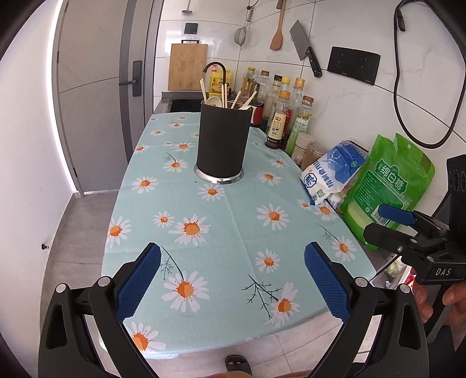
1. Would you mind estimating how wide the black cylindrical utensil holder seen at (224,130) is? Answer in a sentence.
From the image, the width of the black cylindrical utensil holder seen at (224,130) is estimated at 10.0 centimeters.
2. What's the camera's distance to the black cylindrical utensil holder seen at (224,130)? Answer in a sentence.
From where the picture was taken, the black cylindrical utensil holder seen at (224,130) is about 32.5 centimeters away.
